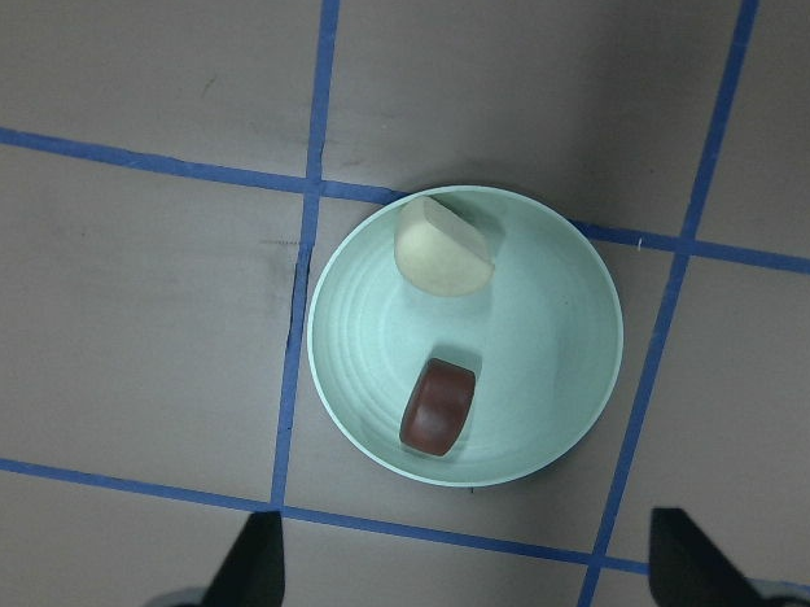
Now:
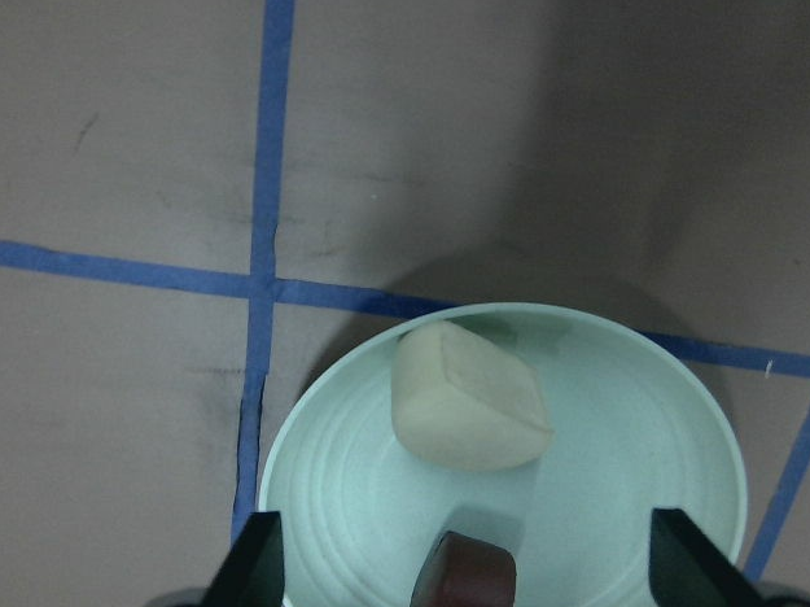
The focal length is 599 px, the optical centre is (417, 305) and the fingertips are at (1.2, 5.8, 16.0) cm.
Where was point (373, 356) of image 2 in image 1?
[383, 227]
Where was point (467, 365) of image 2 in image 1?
[440, 218]
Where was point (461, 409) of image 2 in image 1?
[436, 239]
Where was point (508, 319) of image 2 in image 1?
[467, 202]
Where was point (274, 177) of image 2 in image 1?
[323, 114]
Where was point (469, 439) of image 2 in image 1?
[442, 263]
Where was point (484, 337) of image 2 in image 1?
[452, 212]
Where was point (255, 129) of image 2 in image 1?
[313, 84]
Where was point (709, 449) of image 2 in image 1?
[598, 293]
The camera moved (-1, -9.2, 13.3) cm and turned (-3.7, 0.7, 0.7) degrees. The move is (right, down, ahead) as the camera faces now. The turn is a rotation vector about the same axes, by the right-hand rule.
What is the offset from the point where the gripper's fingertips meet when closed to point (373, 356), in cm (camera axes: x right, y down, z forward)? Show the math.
Same point in image 1: (383, 227)
Lens distortion: small
With the camera's turn undone = (383, 227) rotated by (3.7, -0.7, -0.7) degrees = (374, 188)
Parallax in y = 188 - 356 = -168 px
Pixels from centre = 188 - 305 = -117 px
Depth = (focal length · move down - pixels from centre · move ahead) / parallax = (599 · (-9.2) - (-117) · 13.3) / (-168) = (-5510.8 - (-1556.1)) / (-168) = -3954.7 / (-168) = 23.5 cm
Right of the camera = (x - centre x) · depth / focal length = (373 - 417) · 23.5 / 599 = -1.7 cm
Down from the camera = (y - centre y) · depth / focal length = (356 - 305) · 23.5 / 599 = 2.0 cm
From the fingertips = (right, down, depth) - fingertips = (-1.7, 2.0, 23.5) - (1.2, 5.8, 16.0) = (-2.9, -3.8, 7.5) cm
Between the fingers? no
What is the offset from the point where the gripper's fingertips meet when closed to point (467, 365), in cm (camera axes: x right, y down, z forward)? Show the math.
Same point in image 1: (440, 218)
Lens distortion: small
With the camera's turn undone = (440, 218) rotated by (3.7, -0.7, -0.7) degrees = (432, 178)
Parallax in y = 178 - 365 = -187 px
Pixels from centre = 178 - 305 = -127 px
Depth = (focal length · move down - pixels from centre · move ahead) / parallax = (599 · (-9.2) - (-127) · 13.3) / (-187) = (-5510.8 - (-1689.1)) / (-187) = -3821.7 / (-187) = 20.4 cm
Right of the camera = (x - centre x) · depth / focal length = (467 - 417) · 20.4 / 599 = 1.7 cm
Down from the camera = (y - centre y) · depth / focal length = (365 - 305) · 20.4 / 599 = 2.0 cm
From the fingertips = (right, down, depth) - fingertips = (1.7, 2.0, 20.4) - (1.2, 5.8, 16.0) = (0.5, -3.8, 4.4) cm
Between the fingers? no
